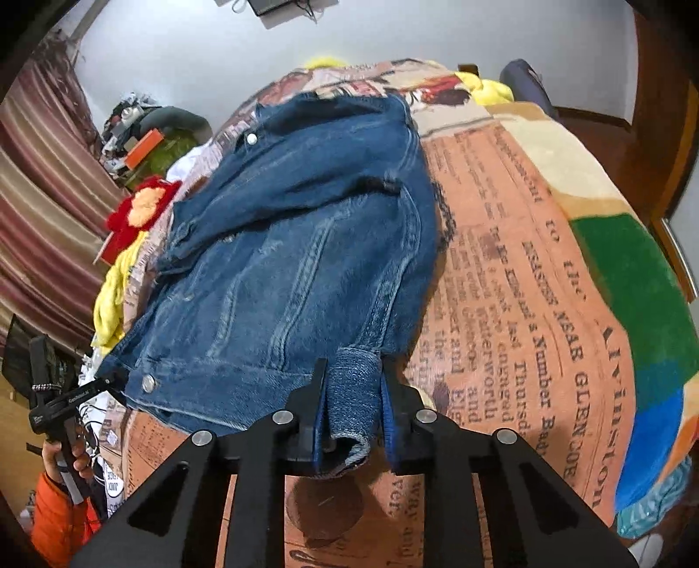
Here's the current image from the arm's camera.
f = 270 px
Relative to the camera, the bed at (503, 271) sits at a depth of 172 millimetres.
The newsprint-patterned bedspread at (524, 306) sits 141 millimetres from the camera.
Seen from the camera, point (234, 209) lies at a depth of 311 millimetres.
